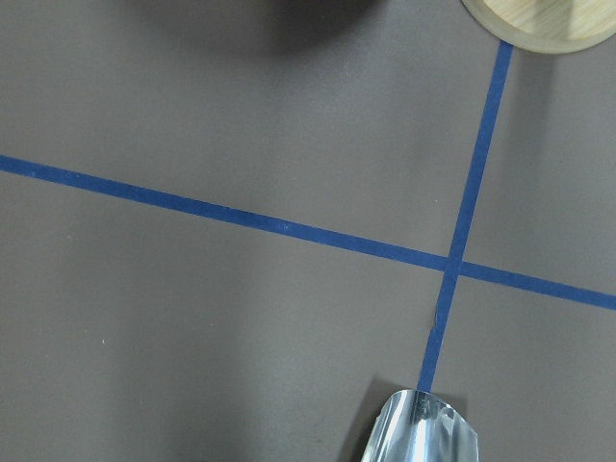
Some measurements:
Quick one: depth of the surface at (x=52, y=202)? About 29.1 cm.
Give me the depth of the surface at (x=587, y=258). About 31.3 cm.
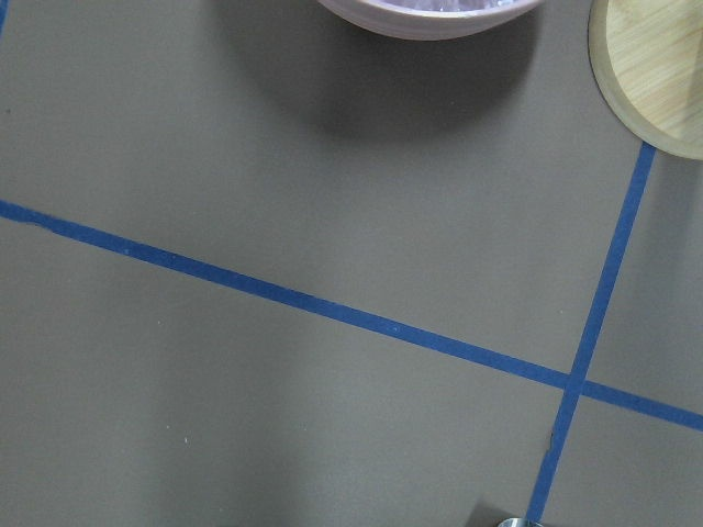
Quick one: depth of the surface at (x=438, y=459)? About 31.3 cm.
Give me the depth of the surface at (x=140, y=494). About 30.4 cm.
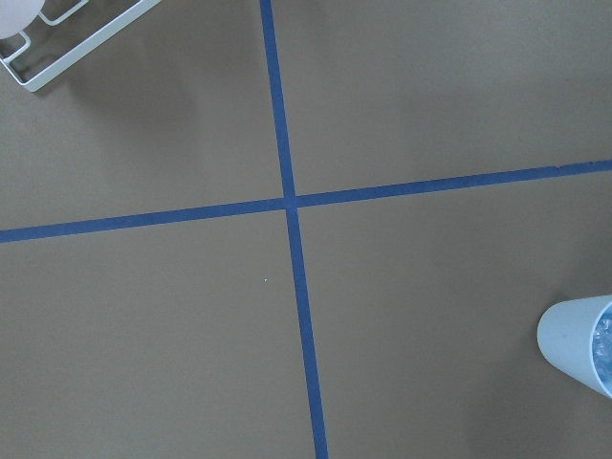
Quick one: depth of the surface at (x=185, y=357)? About 36.2 cm.
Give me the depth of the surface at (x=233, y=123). About 38.0 cm.
